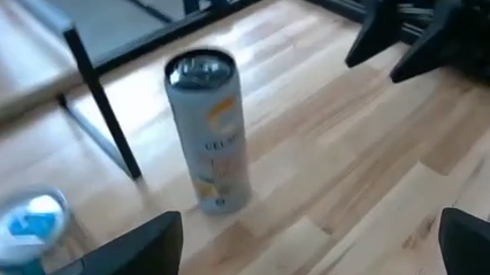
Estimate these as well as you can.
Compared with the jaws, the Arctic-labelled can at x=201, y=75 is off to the left.
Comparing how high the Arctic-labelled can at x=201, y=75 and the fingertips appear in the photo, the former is higher.
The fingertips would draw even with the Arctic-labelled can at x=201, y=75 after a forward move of 0.18 m.
